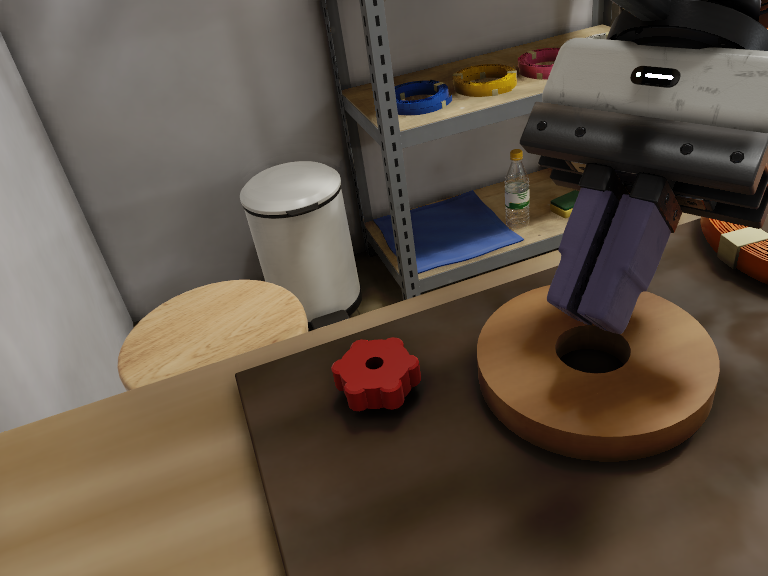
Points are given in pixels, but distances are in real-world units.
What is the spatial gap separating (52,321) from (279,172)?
67.6 centimetres

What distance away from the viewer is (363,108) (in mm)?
1572

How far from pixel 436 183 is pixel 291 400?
66.36 inches

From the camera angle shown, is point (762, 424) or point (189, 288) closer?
point (762, 424)

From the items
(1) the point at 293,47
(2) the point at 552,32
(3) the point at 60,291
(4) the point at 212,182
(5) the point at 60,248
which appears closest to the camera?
(3) the point at 60,291

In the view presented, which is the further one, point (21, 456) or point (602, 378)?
point (21, 456)

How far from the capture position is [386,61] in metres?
1.337

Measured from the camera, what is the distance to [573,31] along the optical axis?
1.851 m

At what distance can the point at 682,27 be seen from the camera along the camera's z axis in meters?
0.255

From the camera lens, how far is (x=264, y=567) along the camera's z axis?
26.1 cm

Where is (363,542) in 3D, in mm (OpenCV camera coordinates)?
(-8, 99, 255)

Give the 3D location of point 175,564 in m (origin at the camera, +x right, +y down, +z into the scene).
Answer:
(-0.085, 0.113, 0.267)

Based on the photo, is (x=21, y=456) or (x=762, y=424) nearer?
(x=762, y=424)

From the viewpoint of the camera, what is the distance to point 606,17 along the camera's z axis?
184.2 centimetres

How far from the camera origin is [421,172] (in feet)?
6.297

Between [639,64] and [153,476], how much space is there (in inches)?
11.01

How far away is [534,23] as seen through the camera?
179.8 cm

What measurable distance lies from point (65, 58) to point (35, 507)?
1.419 m

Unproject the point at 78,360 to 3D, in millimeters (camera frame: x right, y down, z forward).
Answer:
(-552, 131, 1184)

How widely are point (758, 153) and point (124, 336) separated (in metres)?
1.647

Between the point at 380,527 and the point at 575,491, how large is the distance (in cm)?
7.9

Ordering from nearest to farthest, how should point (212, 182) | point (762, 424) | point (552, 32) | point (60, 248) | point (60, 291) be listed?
point (762, 424) < point (60, 291) < point (60, 248) < point (212, 182) < point (552, 32)

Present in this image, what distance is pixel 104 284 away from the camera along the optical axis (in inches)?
64.05
